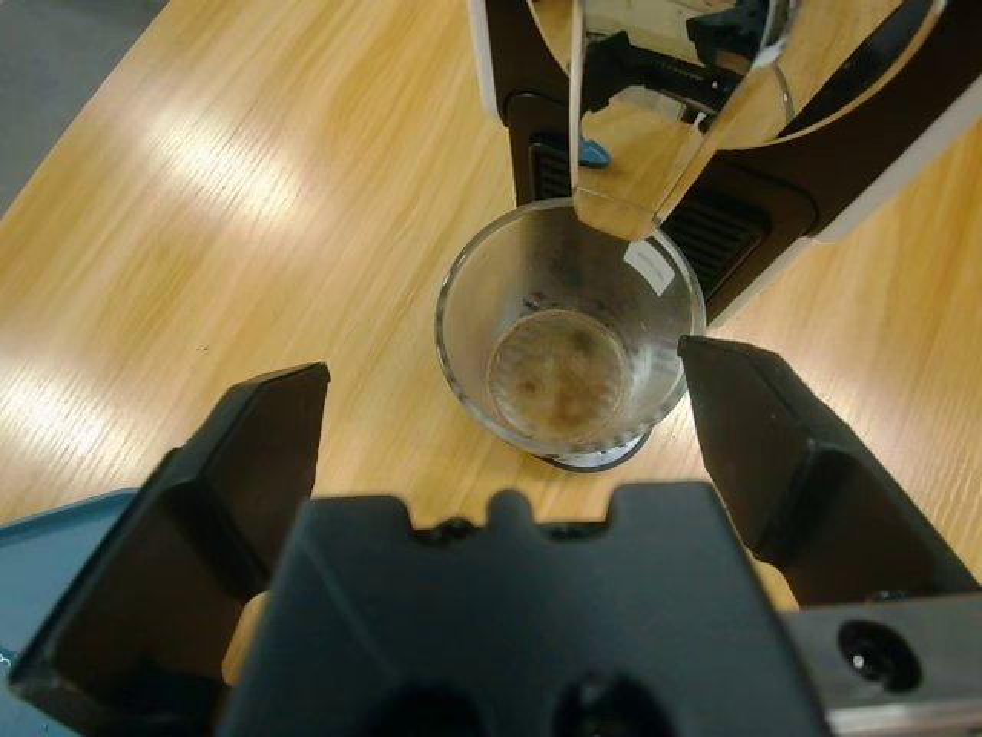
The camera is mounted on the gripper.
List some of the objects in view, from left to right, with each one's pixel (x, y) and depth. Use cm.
- blue tray: [40, 555], 22.5 cm
- coffee machine: [752, 134], 8.6 cm

